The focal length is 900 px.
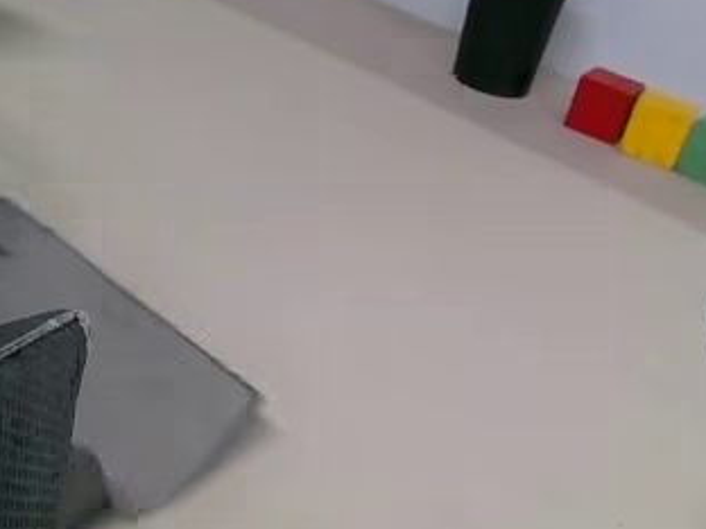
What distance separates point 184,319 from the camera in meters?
0.340

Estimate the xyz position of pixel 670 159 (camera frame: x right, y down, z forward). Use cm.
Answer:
(22.1, -7.3, 64.0)

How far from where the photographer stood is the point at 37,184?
40.1 centimetres

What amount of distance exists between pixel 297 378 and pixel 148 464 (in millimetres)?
72

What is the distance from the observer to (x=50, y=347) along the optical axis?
0.091 metres

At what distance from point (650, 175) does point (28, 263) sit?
43.4 centimetres

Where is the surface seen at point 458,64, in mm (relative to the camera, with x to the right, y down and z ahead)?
(81, -154, 702)

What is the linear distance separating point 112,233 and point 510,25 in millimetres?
396

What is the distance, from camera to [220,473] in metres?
0.273

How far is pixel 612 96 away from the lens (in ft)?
2.128

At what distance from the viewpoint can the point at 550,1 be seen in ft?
2.175

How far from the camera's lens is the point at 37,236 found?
0.365m

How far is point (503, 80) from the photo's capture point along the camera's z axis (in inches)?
27.20

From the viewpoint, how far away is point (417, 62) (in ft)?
2.359

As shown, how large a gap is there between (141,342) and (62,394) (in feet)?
0.761

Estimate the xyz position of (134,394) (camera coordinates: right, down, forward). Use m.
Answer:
(-0.072, 0.043, 0.295)
